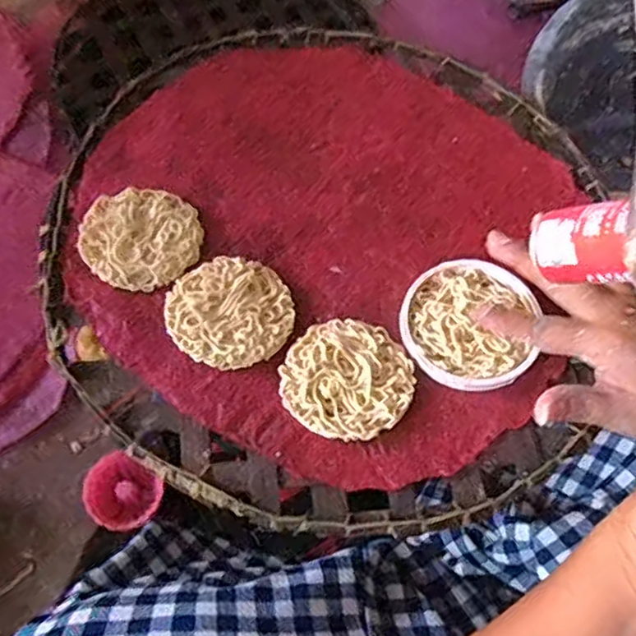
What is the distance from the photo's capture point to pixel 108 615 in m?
0.35

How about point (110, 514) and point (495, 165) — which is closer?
point (495, 165)

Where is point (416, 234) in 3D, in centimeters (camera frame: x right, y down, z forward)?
(6.8, -5.8, 43.9)

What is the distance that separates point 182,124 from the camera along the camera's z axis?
458 millimetres

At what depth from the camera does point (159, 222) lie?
1.376 feet

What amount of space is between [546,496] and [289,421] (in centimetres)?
22.6

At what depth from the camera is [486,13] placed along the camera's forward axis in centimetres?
85.3

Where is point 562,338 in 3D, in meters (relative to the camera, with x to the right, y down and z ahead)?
(0.138, 0.011, 0.358)

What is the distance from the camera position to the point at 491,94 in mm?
498

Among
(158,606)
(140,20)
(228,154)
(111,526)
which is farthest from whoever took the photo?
(140,20)

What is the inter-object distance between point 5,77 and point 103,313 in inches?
19.29

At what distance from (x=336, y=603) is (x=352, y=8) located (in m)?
0.70

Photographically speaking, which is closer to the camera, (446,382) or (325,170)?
(446,382)

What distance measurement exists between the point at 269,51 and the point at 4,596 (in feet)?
1.59

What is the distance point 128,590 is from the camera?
0.37m

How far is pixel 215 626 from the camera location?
1.140 feet

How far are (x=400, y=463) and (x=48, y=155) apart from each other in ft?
1.74

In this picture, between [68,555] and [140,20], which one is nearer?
[68,555]

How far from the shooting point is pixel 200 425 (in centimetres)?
36.5

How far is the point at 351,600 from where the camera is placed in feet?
1.27

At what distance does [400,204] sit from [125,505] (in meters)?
0.33

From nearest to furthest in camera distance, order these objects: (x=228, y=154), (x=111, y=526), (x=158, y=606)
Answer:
1. (x=158, y=606)
2. (x=228, y=154)
3. (x=111, y=526)

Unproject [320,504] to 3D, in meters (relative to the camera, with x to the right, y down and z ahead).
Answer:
(0.002, 0.103, 0.350)
